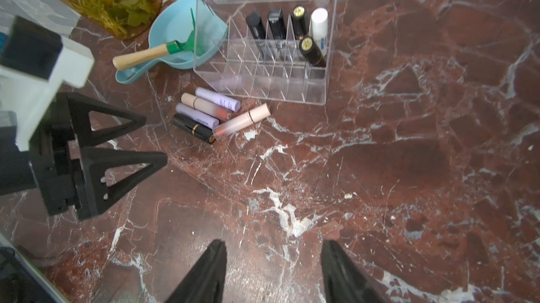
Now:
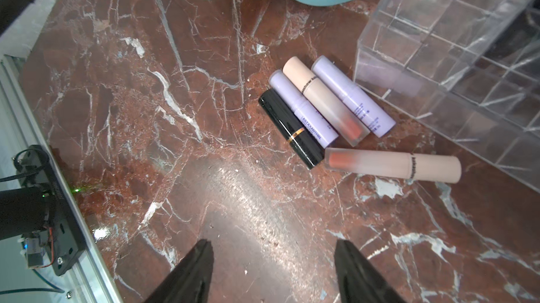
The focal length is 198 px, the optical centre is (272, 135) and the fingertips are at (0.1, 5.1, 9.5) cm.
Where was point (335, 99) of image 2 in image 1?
[209, 103]
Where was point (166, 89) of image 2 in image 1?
[115, 146]
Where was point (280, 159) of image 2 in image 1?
[195, 149]
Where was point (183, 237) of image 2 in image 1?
[145, 239]
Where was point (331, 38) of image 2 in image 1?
[203, 79]
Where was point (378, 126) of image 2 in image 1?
[230, 105]
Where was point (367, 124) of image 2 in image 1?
[227, 107]
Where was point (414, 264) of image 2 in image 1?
[274, 164]
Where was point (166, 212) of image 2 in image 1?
[128, 229]
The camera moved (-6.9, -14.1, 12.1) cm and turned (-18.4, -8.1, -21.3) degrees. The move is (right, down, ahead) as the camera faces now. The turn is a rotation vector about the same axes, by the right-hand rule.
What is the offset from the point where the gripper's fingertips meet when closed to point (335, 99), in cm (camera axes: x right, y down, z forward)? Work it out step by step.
Match in image 1: (209, 103)
Lens distortion: small
Without the rotation = (209, 103) rotated by (18.4, 8.1, 21.3) degrees = (262, 17)
Shift in y = 17 - 99 = -82 px
Pixels from centre = 17 - 135 = -118 px
Depth = (focal length * move down - pixels from centre * move ahead) / shift = (198 * (-14.1) - (-118) * 12.1) / (-82) = (-2791.8 - (-1427.8)) / (-82) = -1364 / (-82) = 16.6 cm
Right of the camera ~ 5.3 cm
Down from the camera ~ -2.8 cm
Offset = (right, down, depth) - fingertips = (5.3, -2.8, 16.6) - (0.1, 5.1, 9.5) = (5.2, -7.9, 7.1) cm
If I closed now, would that point be between the fingertips? no
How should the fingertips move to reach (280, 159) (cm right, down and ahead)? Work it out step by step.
Match in image 1: (195, 149)
Lens distortion: small
Without the rotation = (195, 149) rotated by (18.4, 8.1, 21.3) degrees = (234, 62)
Shift in y = 62 - 159 = -97 px
Pixels from centre = 62 - 135 = -73 px
Depth = (focal length * move down - pixels from centre * move ahead) / shift = (198 * (-14.1) - (-73) * 12.1) / (-97) = (-2791.8 - (-883.3)) / (-97) = -1908.5 / (-97) = 19.7 cm
Right of the camera = (x - centre x) * depth / focal length = (280 - 272) * 19.7 / 198 = 0.8 cm
Down from the camera = (y - centre y) * depth / focal length = (159 - 135) * 19.7 / 198 = 2.4 cm
Offset = (right, down, depth) - fingertips = (0.8, 2.4, 19.7) - (0.1, 5.1, 9.5) = (0.7, -2.7, 10.2) cm
If I closed now, would that point be between the fingertips? no
